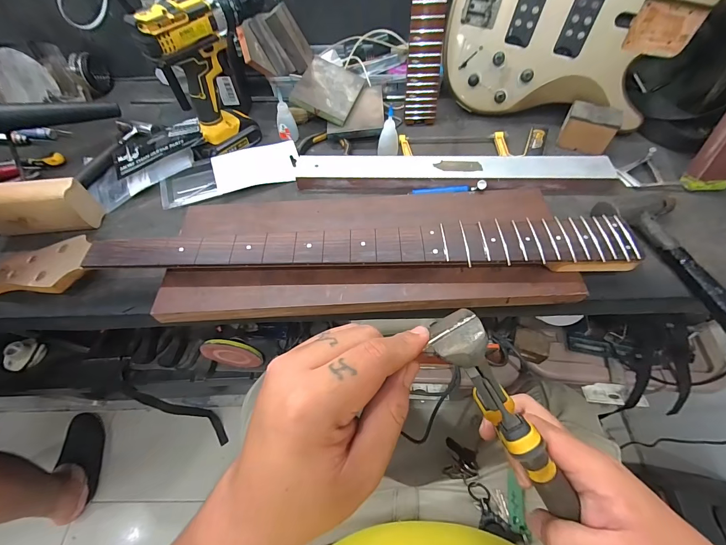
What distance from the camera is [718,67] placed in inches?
19.76

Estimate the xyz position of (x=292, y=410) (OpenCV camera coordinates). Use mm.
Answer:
(-33, 64, 149)

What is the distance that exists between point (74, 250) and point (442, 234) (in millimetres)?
456

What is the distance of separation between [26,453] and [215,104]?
47.56 inches

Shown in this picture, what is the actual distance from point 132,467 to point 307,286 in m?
1.101

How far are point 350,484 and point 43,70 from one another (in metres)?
0.891

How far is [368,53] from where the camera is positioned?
2.076 ft

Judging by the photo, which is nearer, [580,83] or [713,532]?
[580,83]

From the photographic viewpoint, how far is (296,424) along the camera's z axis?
14.7 centimetres

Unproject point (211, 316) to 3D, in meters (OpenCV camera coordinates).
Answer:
(-0.177, 0.051, 0.373)

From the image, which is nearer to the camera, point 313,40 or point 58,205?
point 58,205

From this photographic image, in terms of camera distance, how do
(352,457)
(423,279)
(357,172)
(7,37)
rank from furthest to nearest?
(7,37) → (357,172) → (423,279) → (352,457)

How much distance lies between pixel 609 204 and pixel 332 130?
42.3 cm

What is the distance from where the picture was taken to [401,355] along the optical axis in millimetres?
174

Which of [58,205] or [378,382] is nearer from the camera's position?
[378,382]

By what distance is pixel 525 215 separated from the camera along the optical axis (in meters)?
0.406

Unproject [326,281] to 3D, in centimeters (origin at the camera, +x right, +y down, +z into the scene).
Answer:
(-4.4, 1.1, 38.2)

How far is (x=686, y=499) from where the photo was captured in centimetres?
66.5

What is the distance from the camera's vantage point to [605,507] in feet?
0.663

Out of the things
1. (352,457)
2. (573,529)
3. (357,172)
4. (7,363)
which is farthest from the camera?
(7,363)

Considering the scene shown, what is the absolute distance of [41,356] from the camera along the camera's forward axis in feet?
2.499

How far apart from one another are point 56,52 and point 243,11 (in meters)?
0.390

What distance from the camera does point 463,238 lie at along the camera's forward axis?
0.382m
